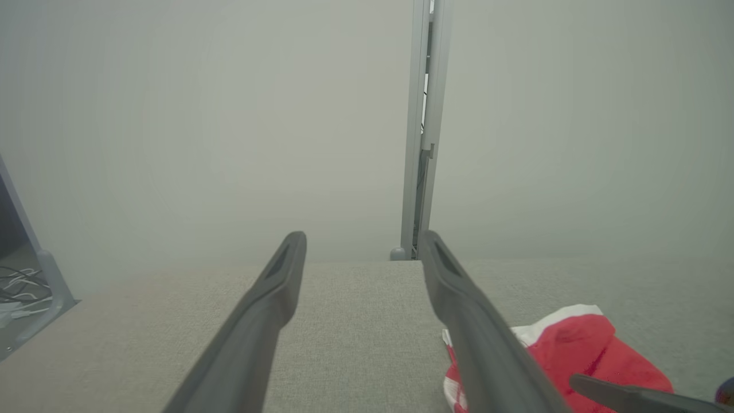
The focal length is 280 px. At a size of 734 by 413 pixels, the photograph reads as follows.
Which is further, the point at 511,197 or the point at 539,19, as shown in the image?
the point at 511,197

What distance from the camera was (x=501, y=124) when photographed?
0.61m

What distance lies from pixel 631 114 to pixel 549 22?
0.916ft

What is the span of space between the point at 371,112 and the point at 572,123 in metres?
0.44

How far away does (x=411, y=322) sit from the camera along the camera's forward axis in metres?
0.30

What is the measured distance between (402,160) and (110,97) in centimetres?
63.5

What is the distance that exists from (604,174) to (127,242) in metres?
1.18

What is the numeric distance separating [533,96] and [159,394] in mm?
756

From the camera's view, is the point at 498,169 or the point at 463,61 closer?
the point at 463,61

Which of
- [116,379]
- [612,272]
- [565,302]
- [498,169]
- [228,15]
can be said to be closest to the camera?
[116,379]

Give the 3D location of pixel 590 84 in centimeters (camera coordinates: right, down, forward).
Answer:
(47.3, -28.5, 57.5)

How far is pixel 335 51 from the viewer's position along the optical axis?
54.9cm

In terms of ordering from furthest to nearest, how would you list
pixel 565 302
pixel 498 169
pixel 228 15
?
pixel 498 169, pixel 228 15, pixel 565 302

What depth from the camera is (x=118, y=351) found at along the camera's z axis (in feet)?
0.88

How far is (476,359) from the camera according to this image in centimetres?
6.1

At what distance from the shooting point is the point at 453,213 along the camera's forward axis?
2.278 ft

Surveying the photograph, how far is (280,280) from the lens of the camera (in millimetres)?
76

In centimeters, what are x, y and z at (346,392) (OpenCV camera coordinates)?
(-1.6, 13.9, 22.2)

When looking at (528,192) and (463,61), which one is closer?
(463,61)

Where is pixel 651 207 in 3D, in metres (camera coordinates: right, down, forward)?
(0.715, -0.028, 0.676)

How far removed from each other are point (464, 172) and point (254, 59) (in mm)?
505

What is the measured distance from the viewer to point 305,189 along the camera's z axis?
65.5cm

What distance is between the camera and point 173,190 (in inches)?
25.61
